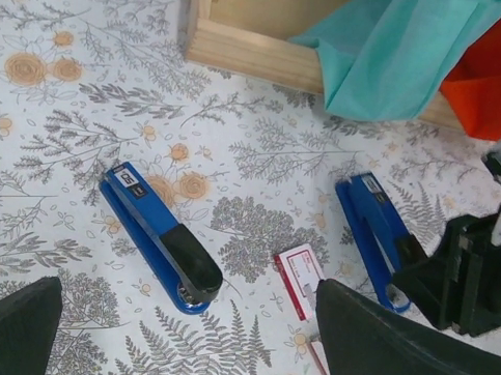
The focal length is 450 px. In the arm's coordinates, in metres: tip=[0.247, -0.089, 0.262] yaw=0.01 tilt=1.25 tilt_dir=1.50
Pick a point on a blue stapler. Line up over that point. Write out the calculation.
Blue stapler: pixel (186, 269)
Where the gripper would land: (118, 354)
Offset right in the image ≈ 0.045 m
Offset up in the image ≈ 0.064 m
Image right, in the arm's axes = (cos(yaw), sin(yaw)) = (cos(0.01), sin(0.01)) = (1.000, 0.010)
Image up, in the arm's axes = (-sin(yaw), cos(yaw)) = (-0.010, 1.000)
Move = offset right × image right + offset up × image up = 0.045 × (1.000, 0.010) + 0.064 × (-0.010, 1.000) = (0.044, 0.064) m
Goal = tip + move = (0.247, -0.089) + (0.044, 0.064) = (0.291, -0.025) m
Length of the move = √(0.044² + 0.064²) = 0.078 m
Lined up before moving (within 0.02 m)? 0.078 ≥ 0.02, so no
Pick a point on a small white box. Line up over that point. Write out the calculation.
Small white box: pixel (299, 267)
Where the gripper would land: (118, 354)
Offset right in the image ≈ 0.169 m
Offset up in the image ≈ 0.087 m
Image right, in the arm's axes = (cos(yaw), sin(yaw)) = (cos(0.01), sin(0.01)) = (1.000, 0.010)
Image up, in the arm's axes = (-sin(yaw), cos(yaw)) = (-0.010, 1.000)
Move = offset right × image right + offset up × image up = 0.169 × (1.000, 0.010) + 0.087 × (-0.010, 1.000) = (0.168, 0.089) m
Goal = tip + move = (0.247, -0.089) + (0.168, 0.089) = (0.415, 0.000) m
Length of the move = √(0.168² + 0.089²) = 0.190 m
Lined up before moving (within 0.02 m)? 0.190 ≥ 0.02, so no
